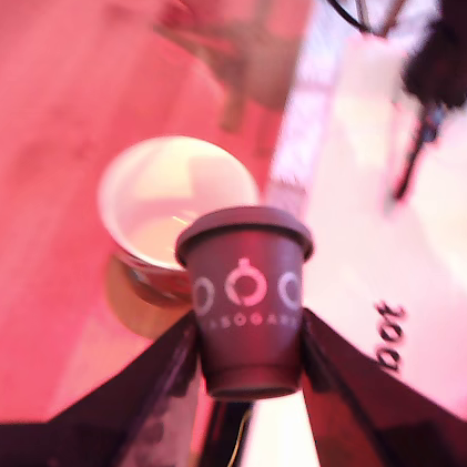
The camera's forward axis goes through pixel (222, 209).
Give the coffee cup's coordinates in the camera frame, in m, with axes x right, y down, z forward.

(-0.030, -0.004, 0.315)

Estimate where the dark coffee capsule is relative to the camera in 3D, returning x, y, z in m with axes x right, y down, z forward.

(0.005, 0.019, 0.107)

